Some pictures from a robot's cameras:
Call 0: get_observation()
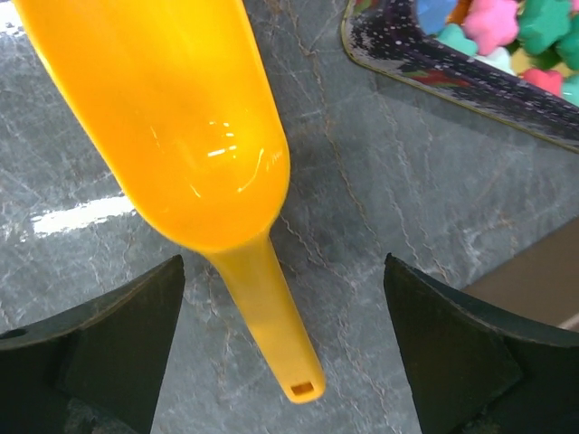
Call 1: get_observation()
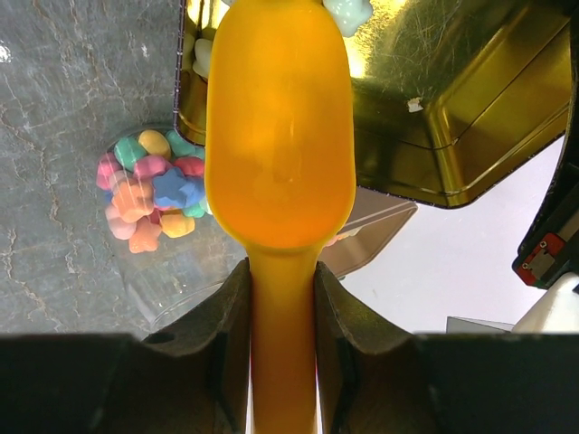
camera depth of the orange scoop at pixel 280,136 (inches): 4
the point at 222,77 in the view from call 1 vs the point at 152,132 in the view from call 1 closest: point at 222,77 in the view from call 1
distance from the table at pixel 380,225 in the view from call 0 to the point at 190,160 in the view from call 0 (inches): 4
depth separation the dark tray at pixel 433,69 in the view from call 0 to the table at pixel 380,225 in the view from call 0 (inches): 2
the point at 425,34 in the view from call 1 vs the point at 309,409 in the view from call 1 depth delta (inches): 3
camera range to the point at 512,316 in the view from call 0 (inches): 4
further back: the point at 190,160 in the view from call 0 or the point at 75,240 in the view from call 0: point at 75,240 in the view from call 0
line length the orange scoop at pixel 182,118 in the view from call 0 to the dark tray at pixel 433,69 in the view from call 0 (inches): 4
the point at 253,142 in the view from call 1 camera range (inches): 4
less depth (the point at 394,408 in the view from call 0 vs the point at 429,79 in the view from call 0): point at 429,79 in the view from call 0
